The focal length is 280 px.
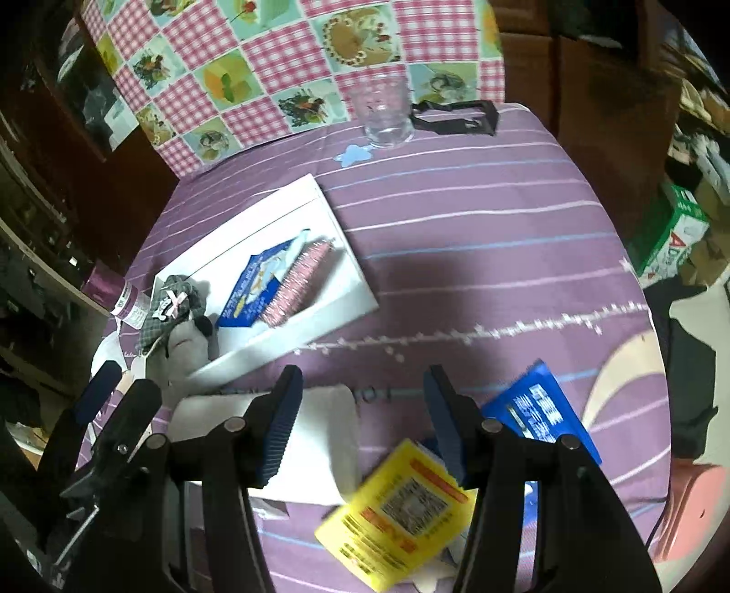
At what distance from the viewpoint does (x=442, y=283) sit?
0.757ft

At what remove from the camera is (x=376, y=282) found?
0.251 m

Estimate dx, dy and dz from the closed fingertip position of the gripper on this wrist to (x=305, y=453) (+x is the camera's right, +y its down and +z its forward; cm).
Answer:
(-3.1, 4.7, 0.6)

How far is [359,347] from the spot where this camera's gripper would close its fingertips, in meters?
0.095

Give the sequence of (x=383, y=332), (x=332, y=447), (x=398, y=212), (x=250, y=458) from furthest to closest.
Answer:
1. (x=398, y=212)
2. (x=383, y=332)
3. (x=332, y=447)
4. (x=250, y=458)

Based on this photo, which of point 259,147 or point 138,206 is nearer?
point 259,147

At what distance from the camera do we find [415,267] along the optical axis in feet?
0.808

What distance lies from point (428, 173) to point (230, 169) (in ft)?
1.431

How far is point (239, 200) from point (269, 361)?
31.2 centimetres

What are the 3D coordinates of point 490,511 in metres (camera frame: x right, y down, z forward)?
(0.029, 0.047, 0.044)

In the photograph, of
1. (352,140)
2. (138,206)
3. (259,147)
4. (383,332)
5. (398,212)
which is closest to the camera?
(383,332)

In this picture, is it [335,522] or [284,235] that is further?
[284,235]

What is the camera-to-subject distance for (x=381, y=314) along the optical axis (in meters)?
0.233

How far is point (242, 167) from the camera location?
0.490 meters

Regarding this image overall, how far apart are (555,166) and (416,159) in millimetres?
183

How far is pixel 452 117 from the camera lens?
35.8 centimetres

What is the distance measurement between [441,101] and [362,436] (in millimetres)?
521

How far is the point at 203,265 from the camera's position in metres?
0.348

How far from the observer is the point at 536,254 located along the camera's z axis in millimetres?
214

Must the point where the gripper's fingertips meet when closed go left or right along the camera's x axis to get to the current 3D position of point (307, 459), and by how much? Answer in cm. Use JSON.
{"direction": "left", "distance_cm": 3.1}

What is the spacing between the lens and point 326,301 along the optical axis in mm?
205

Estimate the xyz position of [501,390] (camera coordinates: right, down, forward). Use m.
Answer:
(0.099, 0.063, 0.174)

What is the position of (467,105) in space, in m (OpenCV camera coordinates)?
(0.177, -0.327, 0.361)

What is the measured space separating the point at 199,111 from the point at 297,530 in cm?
67.9

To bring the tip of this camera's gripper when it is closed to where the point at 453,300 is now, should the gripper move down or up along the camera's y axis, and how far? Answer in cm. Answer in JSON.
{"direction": "up", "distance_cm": 3.7}

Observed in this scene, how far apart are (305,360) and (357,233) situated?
5.55 inches
